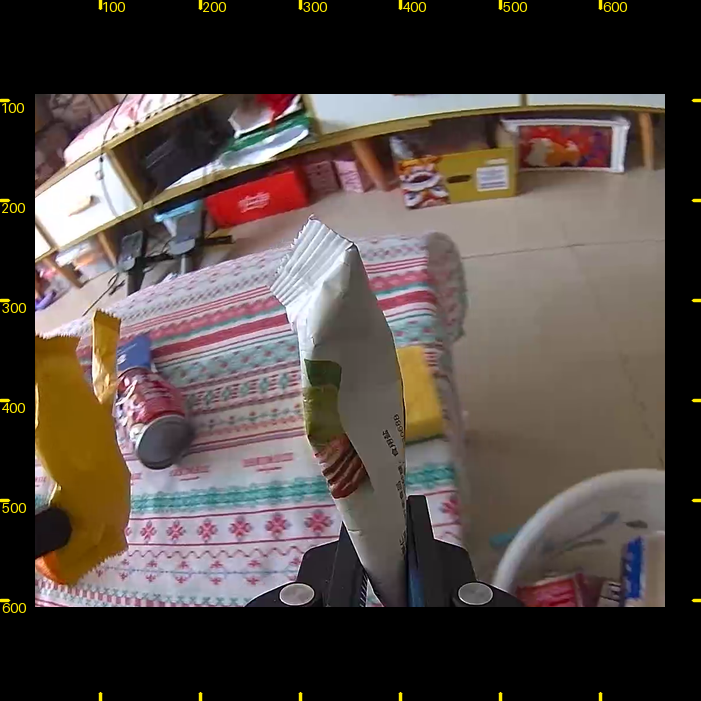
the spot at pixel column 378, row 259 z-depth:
37 cm
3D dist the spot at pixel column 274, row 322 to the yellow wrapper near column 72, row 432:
24 cm
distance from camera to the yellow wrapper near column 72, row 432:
15 cm
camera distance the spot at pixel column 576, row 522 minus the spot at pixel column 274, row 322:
-16 cm
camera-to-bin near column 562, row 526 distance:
21 cm
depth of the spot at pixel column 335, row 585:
7 cm
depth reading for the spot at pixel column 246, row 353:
36 cm
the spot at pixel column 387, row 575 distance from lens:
8 cm
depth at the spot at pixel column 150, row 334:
40 cm
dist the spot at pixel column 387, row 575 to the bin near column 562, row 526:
20 cm
